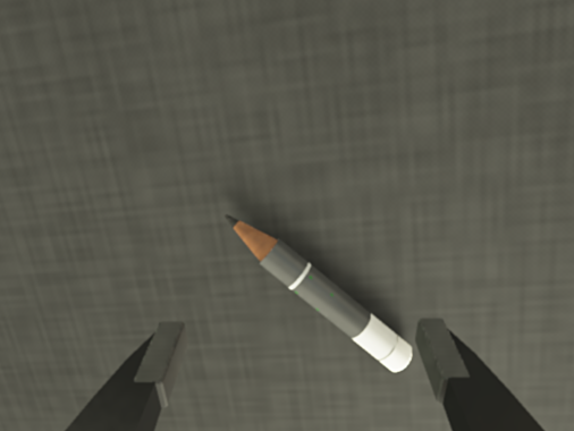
I need to know which is nearer the camera, point (213, 293) or point (368, 124). Format: JSON
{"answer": "point (368, 124)"}
Under 10 in from the camera, the marker at (326, 296)? Format: JSON
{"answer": true}
How far into the scene is point (479, 268), counting from the camera in inches? A rough figure will do. Format: JSON
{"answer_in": 6}
Using depth, how far is the marker at (326, 296) from point (267, 375) in inches? A rough figure will do. Format: JSON
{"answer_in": 2}
Between point (149, 26) and point (292, 400), which is further from where the shot was taken? Format: JSON
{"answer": "point (292, 400)"}
Say whether point (78, 151) is located less than 4 in from the camera that shot this. Format: JSON
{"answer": false}
